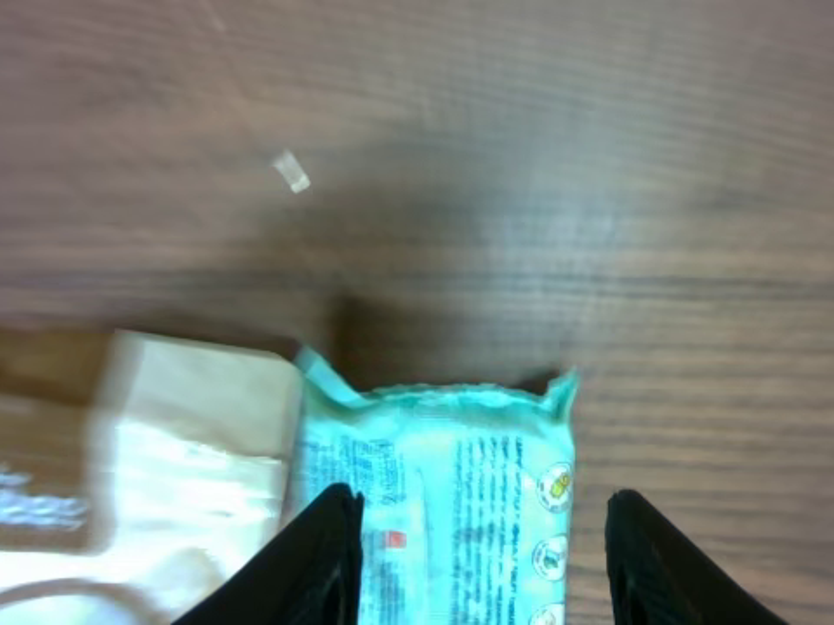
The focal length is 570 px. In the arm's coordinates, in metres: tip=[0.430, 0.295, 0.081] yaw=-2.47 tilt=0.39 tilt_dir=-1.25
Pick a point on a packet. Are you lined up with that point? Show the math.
Packet: at (443, 495)
Where the gripper would land: (471, 430)
Error right in the picture: about -0.007 m
Error up in the picture: about -0.017 m
Picture right, in the arm's axes = (cos(yaw), sin(yaw)) = (cos(-2.47), sin(-2.47)) = (-0.783, -0.622)
Picture up, in the arm's axes = (-sin(yaw), cos(yaw)) = (0.622, -0.783)
Move = error right * picture right + error up * picture up = -0.007 * (-0.783, -0.622) + (-0.017) * (0.622, -0.783) = (-0.005, 0.018) m
Goal = tip + move = (0.430, 0.295) + (-0.005, 0.018) = (0.425, 0.313) m
Length of the move = sqrt((-0.005)^2 + 0.018^2) = 0.019 m
Lined up (within 0.02 m)? 0.019 < 0.02, so yes
